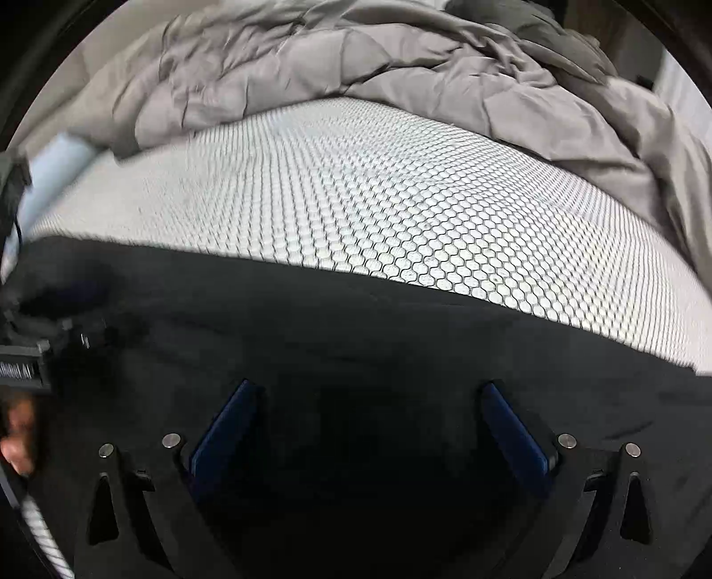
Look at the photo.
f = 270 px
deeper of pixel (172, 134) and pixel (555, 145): pixel (172, 134)
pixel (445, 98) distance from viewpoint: 29.2 cm
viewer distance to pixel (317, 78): 32.1 cm
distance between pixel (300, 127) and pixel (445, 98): 20.6 cm
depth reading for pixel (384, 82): 31.5 cm
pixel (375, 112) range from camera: 31.2 cm
